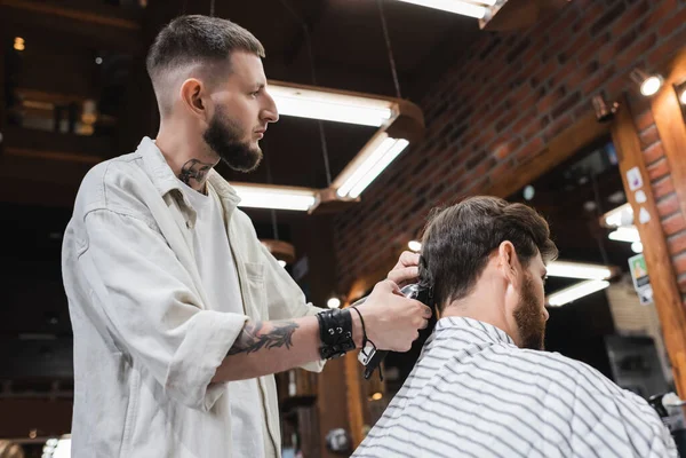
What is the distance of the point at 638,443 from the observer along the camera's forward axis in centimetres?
94

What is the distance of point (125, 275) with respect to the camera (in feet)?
3.39

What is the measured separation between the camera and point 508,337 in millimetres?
1234

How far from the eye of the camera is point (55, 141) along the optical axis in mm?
5527

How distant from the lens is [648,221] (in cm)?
309

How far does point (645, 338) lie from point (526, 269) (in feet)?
26.0

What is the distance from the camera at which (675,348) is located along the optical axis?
292 cm

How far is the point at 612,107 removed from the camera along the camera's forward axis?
327 centimetres

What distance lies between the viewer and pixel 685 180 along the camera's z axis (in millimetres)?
2934

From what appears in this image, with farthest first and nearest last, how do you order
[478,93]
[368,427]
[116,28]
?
[368,427], [478,93], [116,28]

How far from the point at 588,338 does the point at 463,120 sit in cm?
461

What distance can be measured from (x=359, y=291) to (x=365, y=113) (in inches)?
111

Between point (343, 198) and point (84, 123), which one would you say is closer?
point (343, 198)

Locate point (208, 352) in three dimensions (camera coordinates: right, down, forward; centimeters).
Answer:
(-21, 19, 96)

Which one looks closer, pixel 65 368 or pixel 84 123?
pixel 84 123

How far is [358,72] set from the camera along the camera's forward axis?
16.8ft

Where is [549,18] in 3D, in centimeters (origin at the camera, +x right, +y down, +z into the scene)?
(131, -133, 397)

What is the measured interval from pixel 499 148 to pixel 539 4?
1.89 m

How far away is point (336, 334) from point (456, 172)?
3.78 metres

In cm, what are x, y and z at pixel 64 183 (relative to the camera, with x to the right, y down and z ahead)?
(-254, -41, 569)

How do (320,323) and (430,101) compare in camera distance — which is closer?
(320,323)

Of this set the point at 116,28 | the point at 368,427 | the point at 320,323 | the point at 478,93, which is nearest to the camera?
the point at 320,323

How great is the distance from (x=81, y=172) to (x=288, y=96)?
138 inches
